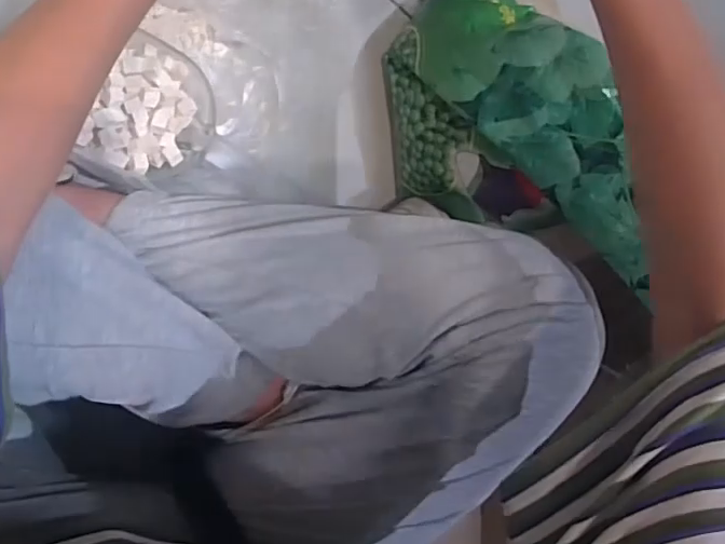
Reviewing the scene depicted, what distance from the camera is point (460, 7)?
1.680 ft

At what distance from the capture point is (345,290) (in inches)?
17.24

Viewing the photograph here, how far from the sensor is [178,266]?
0.44m

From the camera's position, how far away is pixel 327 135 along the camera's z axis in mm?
567

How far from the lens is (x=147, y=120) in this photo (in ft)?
1.46

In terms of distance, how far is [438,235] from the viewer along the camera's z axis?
0.47 m

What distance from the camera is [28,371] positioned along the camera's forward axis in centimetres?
34.6

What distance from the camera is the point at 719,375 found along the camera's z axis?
27.3 centimetres

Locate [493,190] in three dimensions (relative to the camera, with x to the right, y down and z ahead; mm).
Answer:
(108, -62, 532)

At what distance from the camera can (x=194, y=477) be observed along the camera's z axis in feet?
1.61

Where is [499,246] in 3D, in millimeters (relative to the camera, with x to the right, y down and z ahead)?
(97, -15, 461)

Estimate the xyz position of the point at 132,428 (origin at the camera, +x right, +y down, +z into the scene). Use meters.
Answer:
(-0.179, 0.132, 0.507)
